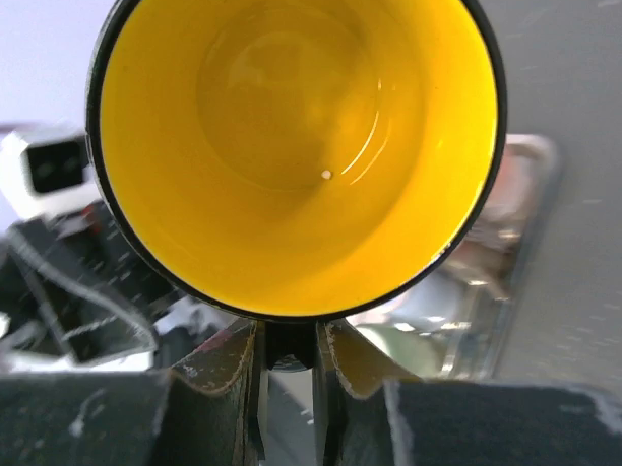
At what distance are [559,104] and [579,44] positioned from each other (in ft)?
0.223

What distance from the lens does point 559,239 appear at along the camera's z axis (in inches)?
15.48

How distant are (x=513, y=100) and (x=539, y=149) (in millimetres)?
80

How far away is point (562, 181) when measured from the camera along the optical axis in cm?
40.6

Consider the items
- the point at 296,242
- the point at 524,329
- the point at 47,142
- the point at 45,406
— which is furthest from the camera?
the point at 524,329

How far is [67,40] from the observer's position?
2.062ft

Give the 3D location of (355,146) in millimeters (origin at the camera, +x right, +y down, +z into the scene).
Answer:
(16, -32, 150)

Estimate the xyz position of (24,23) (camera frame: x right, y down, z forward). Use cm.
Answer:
(-43.0, -31.5, 59.1)

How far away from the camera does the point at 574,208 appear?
392 millimetres

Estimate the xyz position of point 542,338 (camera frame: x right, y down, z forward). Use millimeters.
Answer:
(222, 102, 381)

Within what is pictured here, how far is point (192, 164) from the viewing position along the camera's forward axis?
128mm

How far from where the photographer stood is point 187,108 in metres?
0.127

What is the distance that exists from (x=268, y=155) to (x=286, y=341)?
0.240 ft

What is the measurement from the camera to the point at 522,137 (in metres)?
0.434

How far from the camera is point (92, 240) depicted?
288 mm

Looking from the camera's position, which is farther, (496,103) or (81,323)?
(81,323)

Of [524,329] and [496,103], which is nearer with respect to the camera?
[496,103]

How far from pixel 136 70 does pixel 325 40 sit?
71mm

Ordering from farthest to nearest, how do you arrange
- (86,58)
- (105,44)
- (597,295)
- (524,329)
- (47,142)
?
(86,58), (524,329), (597,295), (47,142), (105,44)

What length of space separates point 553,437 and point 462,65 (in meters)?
0.088

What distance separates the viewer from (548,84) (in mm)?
441

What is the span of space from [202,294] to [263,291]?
0.016m

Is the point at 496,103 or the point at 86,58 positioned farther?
the point at 86,58
